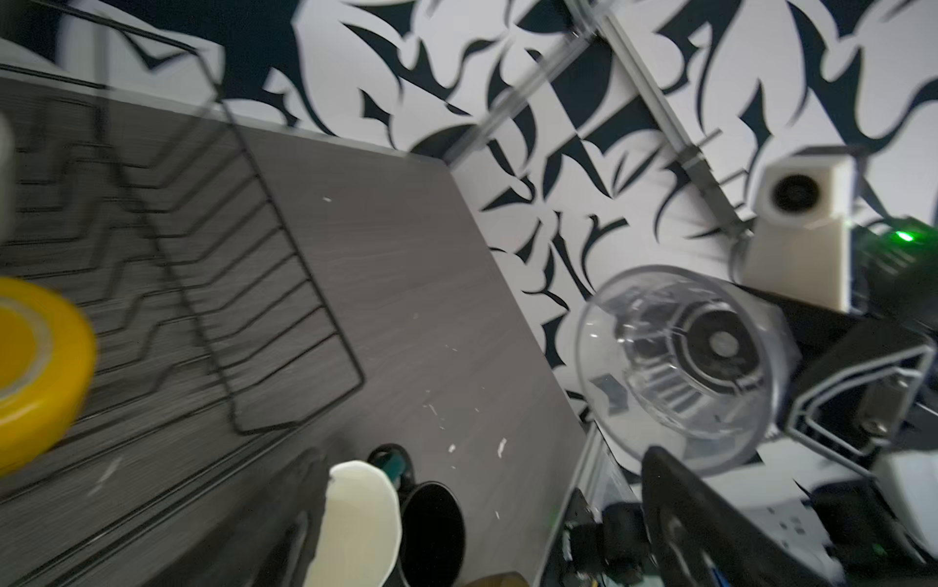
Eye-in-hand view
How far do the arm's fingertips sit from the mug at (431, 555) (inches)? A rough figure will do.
Something like 12 inches.
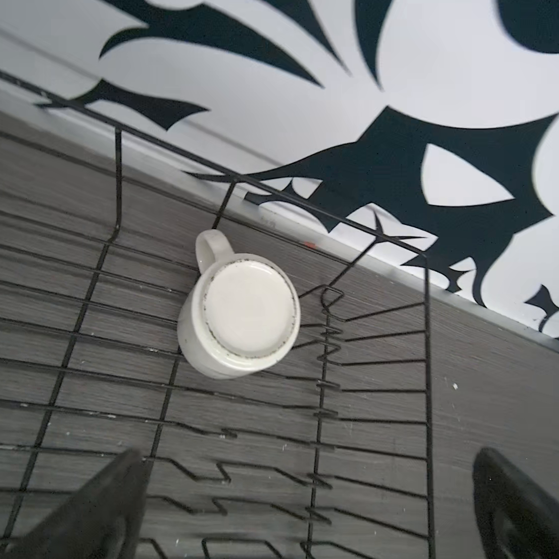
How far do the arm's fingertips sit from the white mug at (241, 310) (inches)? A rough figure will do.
Something like 6 inches.
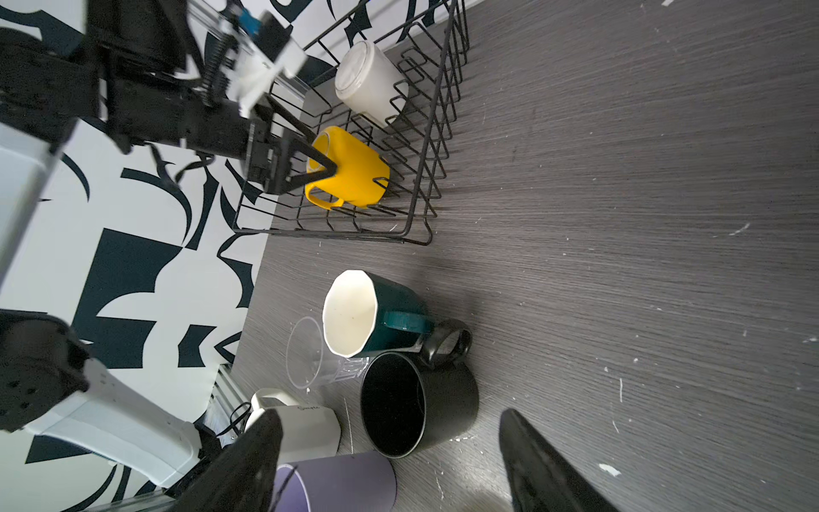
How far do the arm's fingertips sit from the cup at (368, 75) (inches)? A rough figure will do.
Something like 16 inches.
